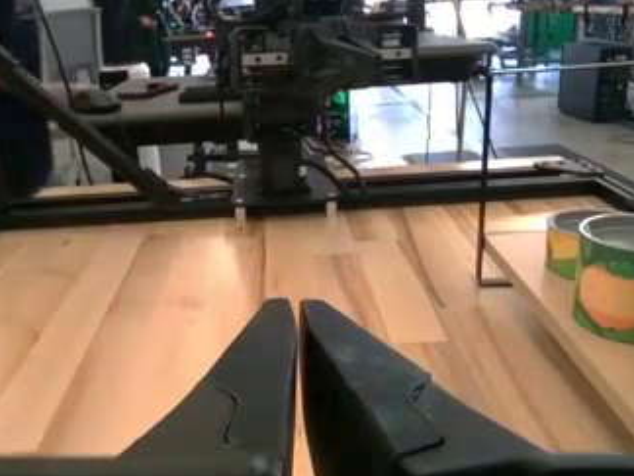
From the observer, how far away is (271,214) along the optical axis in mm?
767

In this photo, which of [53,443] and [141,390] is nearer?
[53,443]

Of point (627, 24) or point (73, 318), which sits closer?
point (73, 318)

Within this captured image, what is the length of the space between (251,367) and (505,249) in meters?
0.477

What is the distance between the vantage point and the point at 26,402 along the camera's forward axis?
0.422 metres

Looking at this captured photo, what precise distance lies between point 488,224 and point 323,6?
0.293 meters

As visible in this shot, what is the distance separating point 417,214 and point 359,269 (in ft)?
0.541

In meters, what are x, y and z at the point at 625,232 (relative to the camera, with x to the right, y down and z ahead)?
(0.185, -0.004, 0.410)

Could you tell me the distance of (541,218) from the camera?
724 mm

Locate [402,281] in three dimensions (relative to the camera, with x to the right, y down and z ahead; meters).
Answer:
(0.075, 0.038, 0.589)

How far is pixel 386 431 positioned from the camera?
6.6 centimetres

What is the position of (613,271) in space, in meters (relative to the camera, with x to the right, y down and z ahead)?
(0.169, 0.019, 0.389)

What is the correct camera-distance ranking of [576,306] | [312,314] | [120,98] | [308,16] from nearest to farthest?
[312,314]
[576,306]
[308,16]
[120,98]

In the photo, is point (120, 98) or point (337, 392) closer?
point (337, 392)

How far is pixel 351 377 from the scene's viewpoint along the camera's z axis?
7.8 centimetres

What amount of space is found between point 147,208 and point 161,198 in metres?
0.022

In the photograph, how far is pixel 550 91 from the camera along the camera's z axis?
5.317 metres

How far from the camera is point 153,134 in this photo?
1.118 m

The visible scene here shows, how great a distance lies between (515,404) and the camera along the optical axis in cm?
41.7

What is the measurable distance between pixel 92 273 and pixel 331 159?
345mm

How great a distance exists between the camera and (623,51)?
4.363m

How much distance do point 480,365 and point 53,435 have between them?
288mm

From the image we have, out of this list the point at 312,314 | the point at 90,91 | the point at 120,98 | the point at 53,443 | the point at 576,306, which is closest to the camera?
the point at 312,314
